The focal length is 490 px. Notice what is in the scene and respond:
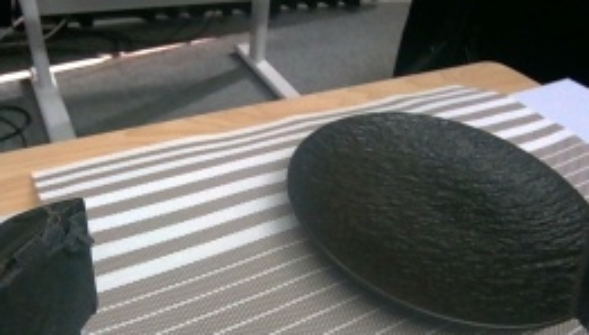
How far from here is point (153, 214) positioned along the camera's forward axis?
0.307 metres

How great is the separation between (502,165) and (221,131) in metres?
0.231

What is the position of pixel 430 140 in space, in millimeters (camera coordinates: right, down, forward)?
(107, -21, 389)

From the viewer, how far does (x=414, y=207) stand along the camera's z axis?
1.089 ft

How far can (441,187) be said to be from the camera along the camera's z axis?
0.355 metres

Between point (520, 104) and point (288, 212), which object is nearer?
point (288, 212)

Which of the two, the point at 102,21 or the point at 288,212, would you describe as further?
the point at 102,21

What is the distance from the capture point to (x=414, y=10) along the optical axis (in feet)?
4.990

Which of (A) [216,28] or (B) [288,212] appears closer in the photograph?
(B) [288,212]

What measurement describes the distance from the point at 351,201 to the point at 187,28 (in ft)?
6.412

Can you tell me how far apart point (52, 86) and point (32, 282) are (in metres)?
1.677

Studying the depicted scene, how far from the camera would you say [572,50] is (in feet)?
3.736

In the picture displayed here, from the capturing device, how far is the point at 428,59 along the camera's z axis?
152.1 centimetres

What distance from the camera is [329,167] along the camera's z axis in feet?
1.123

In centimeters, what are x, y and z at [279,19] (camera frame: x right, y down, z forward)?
(-6.9, -69.0, 234.0)

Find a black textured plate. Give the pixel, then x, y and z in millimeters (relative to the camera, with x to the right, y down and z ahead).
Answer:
[439,214], at (98, 32, 330)

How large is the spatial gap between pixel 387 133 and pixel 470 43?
3.822 feet

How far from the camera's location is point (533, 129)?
1.518 feet

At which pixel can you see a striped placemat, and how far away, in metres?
(239, 304), 0.259 metres
